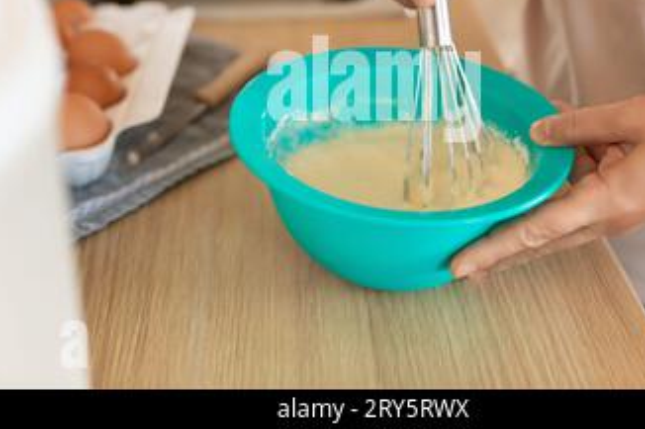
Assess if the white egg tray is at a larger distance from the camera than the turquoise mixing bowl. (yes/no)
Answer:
Yes.
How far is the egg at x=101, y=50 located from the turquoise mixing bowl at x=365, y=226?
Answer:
About 34.9 centimetres.
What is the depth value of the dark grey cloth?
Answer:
About 103.5 centimetres.
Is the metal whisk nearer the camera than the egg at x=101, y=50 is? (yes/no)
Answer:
Yes.
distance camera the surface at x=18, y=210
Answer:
About 65.2 centimetres.
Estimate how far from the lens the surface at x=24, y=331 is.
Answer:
About 69.5 centimetres.
